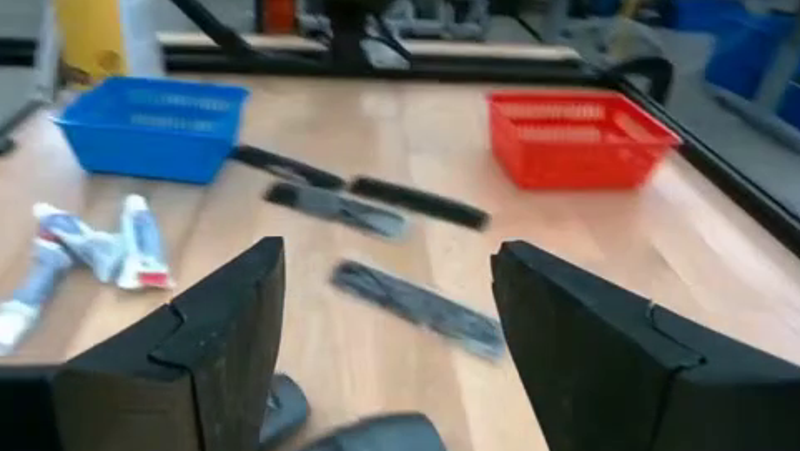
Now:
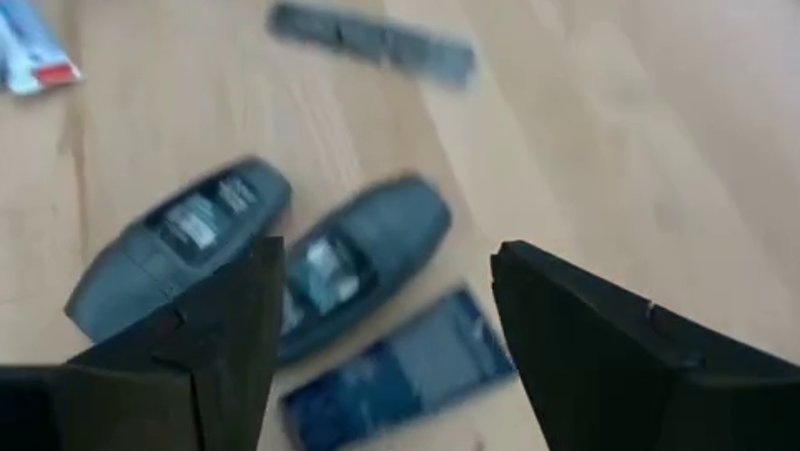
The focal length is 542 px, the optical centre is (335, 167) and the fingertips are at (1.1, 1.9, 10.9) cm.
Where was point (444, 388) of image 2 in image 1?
out of view
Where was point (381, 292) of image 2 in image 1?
out of view
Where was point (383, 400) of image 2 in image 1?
out of view
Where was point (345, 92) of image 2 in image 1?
[382, 341]
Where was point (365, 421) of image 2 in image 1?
out of view
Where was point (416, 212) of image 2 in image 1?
out of view
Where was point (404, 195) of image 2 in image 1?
[409, 435]
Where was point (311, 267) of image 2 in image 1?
out of view
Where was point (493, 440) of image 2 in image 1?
out of view
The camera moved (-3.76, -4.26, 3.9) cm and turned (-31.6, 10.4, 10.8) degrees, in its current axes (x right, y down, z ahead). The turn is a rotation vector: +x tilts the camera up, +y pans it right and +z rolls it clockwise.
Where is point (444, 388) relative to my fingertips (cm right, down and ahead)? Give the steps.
Match in image 1: out of view, so can't triangulate
Depth by eye ≈ 22.5 cm
Right of the camera = (x − centre x) × depth / focal length = (444 − 335) × 22.5 / 542 = 4.5 cm
Down from the camera = (y − centre y) × depth / focal length = (388 − 167) × 22.5 / 542 = 9.2 cm
From the fingertips = (right, down, depth) − fingertips = (4.5, 9.2, 22.5) − (1.1, 1.9, 10.9) = (3.4, 7.3, 11.6) cm
Is that point where the fingertips would close? no
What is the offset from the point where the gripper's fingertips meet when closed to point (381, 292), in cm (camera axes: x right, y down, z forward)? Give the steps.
Match in image 1: out of view, so can't triangulate
Depth by eye ≈ 22.5 cm
Right of the camera = (x − centre x) × depth / focal length = (381 − 335) × 22.5 / 542 = 1.9 cm
Down from the camera = (y − centre y) × depth / focal length = (292 − 167) × 22.5 / 542 = 5.2 cm
From the fingertips = (right, down, depth) − fingertips = (1.9, 5.2, 22.5) − (1.1, 1.9, 10.9) = (0.8, 3.3, 11.6) cm
Is that point where the fingertips would close? no
